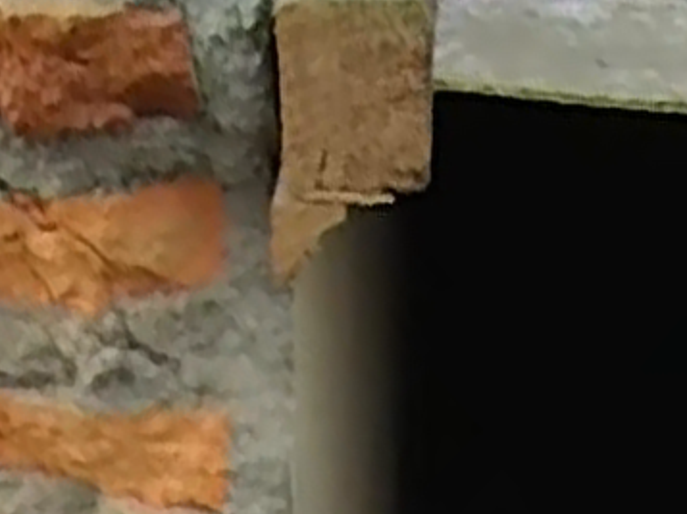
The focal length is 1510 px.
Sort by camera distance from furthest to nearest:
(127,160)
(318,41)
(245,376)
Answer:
(245,376) → (127,160) → (318,41)

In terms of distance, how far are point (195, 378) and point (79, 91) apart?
113 millimetres

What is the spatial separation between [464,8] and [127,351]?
7.07 inches

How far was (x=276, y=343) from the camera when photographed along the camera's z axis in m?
0.50

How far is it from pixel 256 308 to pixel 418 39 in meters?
0.13

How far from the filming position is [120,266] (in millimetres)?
466

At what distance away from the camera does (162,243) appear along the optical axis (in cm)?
47.0

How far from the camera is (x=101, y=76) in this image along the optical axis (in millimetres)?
411

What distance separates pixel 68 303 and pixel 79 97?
7.9cm

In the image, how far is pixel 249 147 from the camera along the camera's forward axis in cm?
45.3

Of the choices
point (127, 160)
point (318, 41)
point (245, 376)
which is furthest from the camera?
point (245, 376)

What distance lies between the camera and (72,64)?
40.9 cm

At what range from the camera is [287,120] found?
0.41 metres

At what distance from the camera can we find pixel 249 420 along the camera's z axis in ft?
1.62

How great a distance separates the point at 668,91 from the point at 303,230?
146mm

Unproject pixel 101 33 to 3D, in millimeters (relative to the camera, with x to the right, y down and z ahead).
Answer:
(-65, -60, 406)

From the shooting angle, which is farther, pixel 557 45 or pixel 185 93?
pixel 557 45

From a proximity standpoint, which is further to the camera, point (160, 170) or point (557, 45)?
point (557, 45)

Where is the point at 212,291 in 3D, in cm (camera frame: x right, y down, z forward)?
(-4.2, 1.1, 48.7)

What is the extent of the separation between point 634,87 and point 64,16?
196 mm

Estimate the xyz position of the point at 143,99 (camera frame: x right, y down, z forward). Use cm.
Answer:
(-5.6, -4.4, 42.3)

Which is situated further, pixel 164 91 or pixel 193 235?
pixel 193 235

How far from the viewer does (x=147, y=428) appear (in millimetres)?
484
